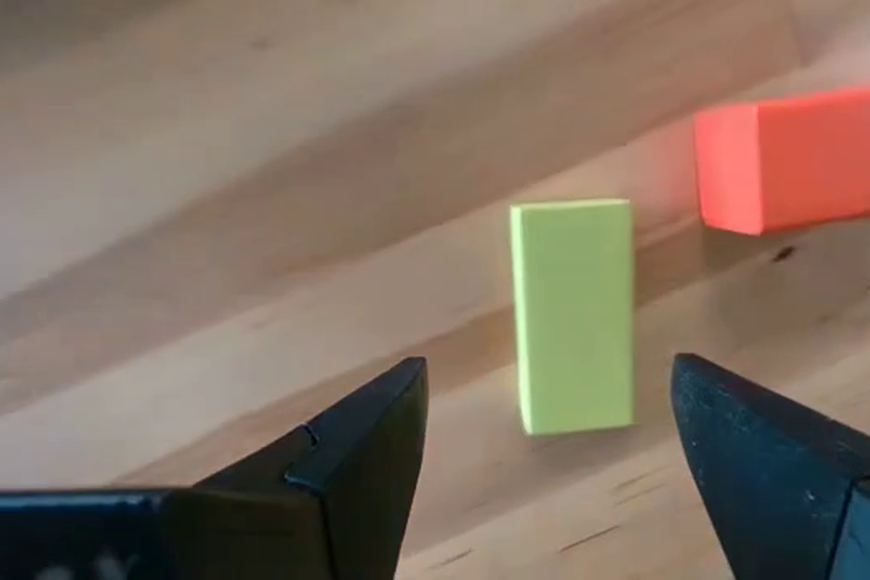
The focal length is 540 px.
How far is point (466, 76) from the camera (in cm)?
13.7
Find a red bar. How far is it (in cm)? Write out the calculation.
Position in the image: (851, 150)
Endpoints: (844, 90), (861, 215)
Size in pixels = √((861 − 844)² + (215 − 90)²) = 126 px
Real size ≈ 2.9 cm
Distance from the camera = focal length × real size / size in pixels = 540 × 2.9 / 126 = 12.4 cm
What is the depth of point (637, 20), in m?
0.138
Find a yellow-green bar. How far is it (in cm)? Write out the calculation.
Position in the image: (573, 314)
Endpoints: (570, 201), (578, 431)
Size in pixels = √((578 − 570)² + (431 − 201)²) = 230 px
Real size ≈ 6.1 cm
Distance from the camera = focal length × real size / size in pixels = 540 × 6.1 / 230 = 14.3 cm
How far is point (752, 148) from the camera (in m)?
0.120
